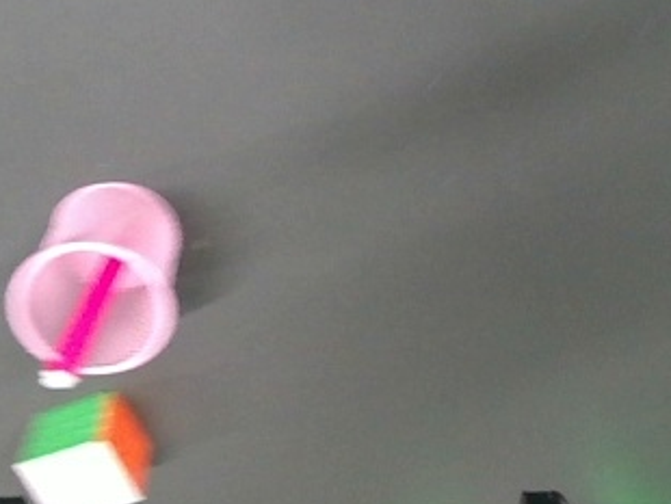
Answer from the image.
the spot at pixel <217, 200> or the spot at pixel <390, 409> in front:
The spot at pixel <217, 200>.
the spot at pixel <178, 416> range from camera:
25.5 inches.
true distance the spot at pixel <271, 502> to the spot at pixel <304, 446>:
2.5 inches.
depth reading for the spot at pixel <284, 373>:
25.1 inches.
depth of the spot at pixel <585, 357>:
25.7 inches.
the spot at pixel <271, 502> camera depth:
27.3 inches.
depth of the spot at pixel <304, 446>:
26.4 inches.
